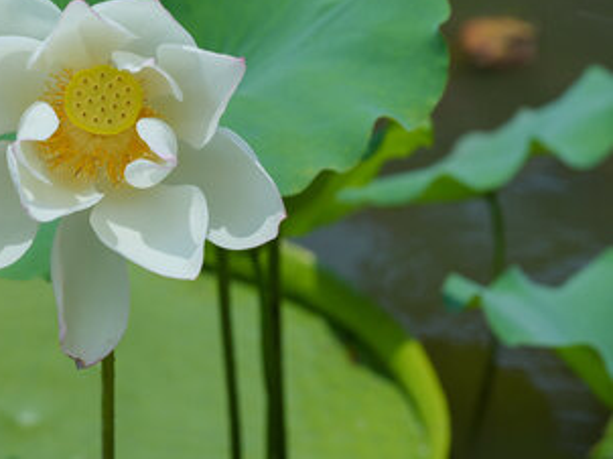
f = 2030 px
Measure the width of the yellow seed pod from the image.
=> ~3.0 cm
